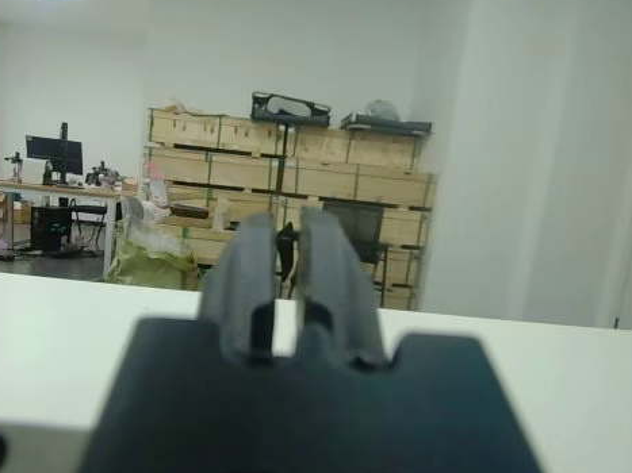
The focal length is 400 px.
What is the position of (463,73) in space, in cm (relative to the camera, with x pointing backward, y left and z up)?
(-238.3, -83.6, 92.9)

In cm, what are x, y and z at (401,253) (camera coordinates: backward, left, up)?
(-264.7, -55.2, -11.2)

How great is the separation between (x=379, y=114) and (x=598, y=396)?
2.440 meters

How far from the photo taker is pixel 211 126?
268.5 cm

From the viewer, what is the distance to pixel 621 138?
7.633ft

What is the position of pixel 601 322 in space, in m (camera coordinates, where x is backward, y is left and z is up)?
(-2.385, -1.633, -0.496)

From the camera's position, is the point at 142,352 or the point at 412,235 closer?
the point at 142,352

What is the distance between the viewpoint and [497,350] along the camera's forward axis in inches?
21.65

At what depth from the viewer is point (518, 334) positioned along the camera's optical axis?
63.2cm

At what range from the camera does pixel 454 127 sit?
242.3 cm

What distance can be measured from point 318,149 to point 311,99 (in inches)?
19.09

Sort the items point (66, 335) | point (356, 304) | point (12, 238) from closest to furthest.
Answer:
point (356, 304), point (66, 335), point (12, 238)

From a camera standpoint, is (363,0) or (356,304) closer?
(356,304)

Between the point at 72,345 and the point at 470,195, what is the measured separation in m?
2.415

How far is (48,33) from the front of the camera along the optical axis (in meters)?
4.413

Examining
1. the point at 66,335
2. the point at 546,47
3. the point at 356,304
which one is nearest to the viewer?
the point at 356,304

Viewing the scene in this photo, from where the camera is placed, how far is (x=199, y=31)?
2.849 m

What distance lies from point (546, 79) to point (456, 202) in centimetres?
82.1

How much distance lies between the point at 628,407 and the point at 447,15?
2.748m

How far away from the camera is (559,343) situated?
60.4 cm

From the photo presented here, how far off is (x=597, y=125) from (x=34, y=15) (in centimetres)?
539.6

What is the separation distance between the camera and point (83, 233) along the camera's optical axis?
4.157 meters

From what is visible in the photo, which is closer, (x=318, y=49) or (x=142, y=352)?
(x=142, y=352)
